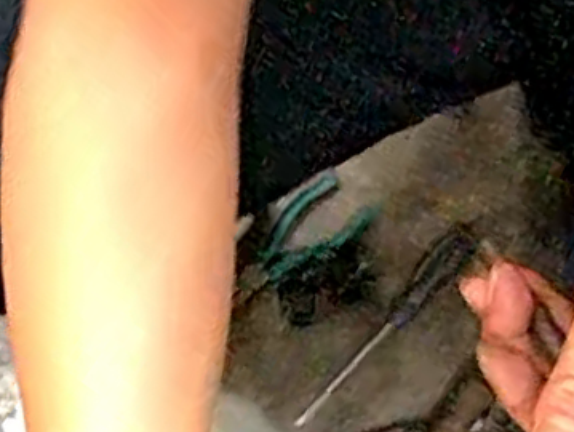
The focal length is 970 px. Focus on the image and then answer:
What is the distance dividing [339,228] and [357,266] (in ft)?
0.13

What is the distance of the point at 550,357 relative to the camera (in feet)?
1.11

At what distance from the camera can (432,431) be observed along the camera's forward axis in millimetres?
827

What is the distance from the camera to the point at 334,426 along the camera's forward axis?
848 millimetres

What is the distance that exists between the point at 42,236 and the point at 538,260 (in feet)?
1.97

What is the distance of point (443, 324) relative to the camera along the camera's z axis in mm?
855

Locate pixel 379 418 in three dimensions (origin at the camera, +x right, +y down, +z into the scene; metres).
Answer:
(0.081, 0.176, 0.843)

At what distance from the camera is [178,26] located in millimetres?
329

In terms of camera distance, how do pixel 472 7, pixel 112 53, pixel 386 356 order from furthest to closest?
pixel 386 356 → pixel 472 7 → pixel 112 53

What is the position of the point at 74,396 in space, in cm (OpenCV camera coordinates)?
(-7.6, 6.4, 34.6)

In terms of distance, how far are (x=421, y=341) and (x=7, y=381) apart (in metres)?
0.37

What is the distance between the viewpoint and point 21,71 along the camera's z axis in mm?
344

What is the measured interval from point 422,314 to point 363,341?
5.8 cm

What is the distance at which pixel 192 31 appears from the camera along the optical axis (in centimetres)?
33.6

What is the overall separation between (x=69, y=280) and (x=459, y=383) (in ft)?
1.81

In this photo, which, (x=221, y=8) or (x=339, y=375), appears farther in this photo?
(x=339, y=375)

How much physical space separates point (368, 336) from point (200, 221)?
53.1cm

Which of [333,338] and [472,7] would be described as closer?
[472,7]

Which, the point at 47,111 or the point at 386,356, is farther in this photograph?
the point at 386,356

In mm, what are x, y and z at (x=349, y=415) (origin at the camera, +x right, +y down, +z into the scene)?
(55, 174, 849)

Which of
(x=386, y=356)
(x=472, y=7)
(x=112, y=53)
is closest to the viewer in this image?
(x=112, y=53)

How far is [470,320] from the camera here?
84.7cm

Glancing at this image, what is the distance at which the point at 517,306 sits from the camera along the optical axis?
34.2 cm
